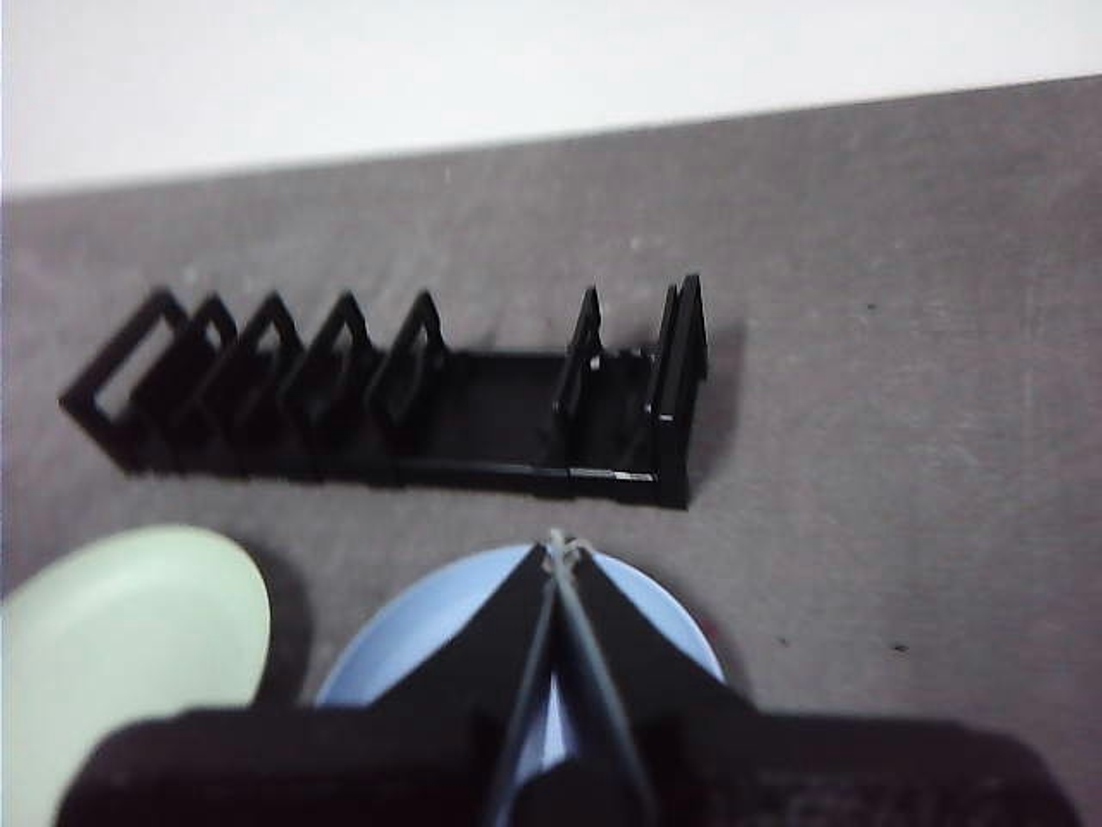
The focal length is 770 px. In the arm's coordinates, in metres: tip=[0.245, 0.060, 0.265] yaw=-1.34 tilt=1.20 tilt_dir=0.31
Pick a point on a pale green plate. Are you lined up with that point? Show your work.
Pale green plate: at (143, 624)
Spot straight below the gripper: below the picture
Error right in the picture ≈ -0.301 m
Error up in the picture ≈ 0.172 m
Picture right, in the arm's axes = (cos(yaw), sin(yaw)) = (cos(-1.34), sin(-1.34)) = (0.229, -0.973)
Picture up, in the arm's axes = (-sin(yaw), cos(yaw)) = (0.973, 0.229)
Move = error right × picture right + error up × picture up = -0.301 × (0.229, -0.973) + 0.172 × (0.973, 0.229) = (0.098, 0.332) m
Target = tip + move = (0.245, 0.060) + (0.098, 0.332) = (0.343, 0.392) m
Distance to move = √(0.098² + 0.332²) = 0.346 m
Lined up (within 0.02 m)? 0.346 ≥ 0.02, so no
